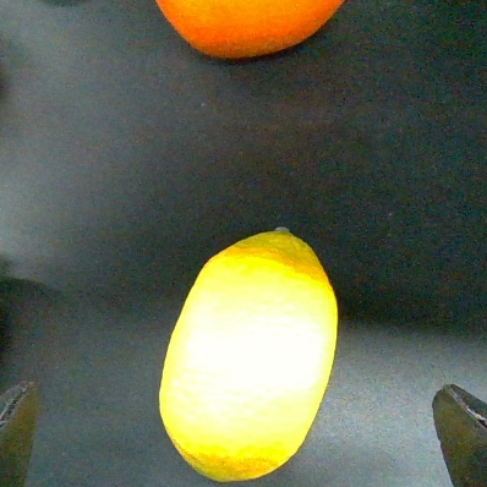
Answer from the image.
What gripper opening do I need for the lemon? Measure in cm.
about 4.9 cm

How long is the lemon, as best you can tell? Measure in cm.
about 8.2 cm

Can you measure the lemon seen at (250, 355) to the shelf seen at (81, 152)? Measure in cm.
about 15.4 cm

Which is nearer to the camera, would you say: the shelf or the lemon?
the lemon

